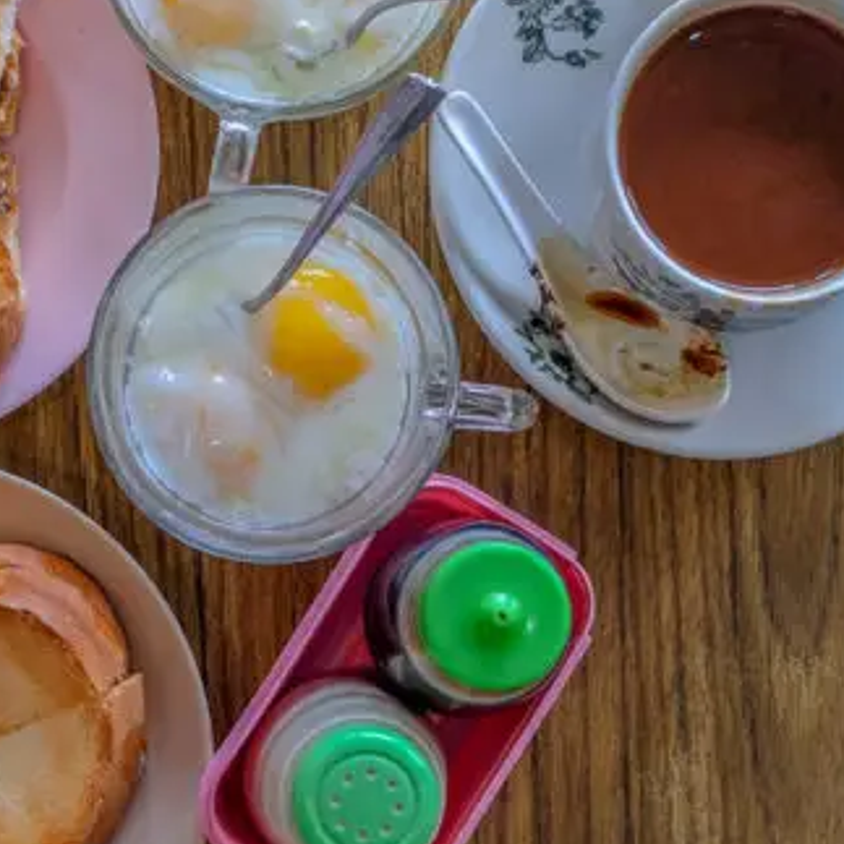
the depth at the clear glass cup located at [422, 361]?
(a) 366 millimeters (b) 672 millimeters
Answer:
(b) 672 millimeters
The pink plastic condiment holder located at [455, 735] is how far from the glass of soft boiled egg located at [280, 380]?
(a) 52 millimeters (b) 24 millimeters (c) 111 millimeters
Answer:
(c) 111 millimeters
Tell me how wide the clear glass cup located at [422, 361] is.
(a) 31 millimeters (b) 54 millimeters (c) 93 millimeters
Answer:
(c) 93 millimeters
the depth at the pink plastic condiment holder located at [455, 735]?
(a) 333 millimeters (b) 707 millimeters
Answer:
(b) 707 millimeters
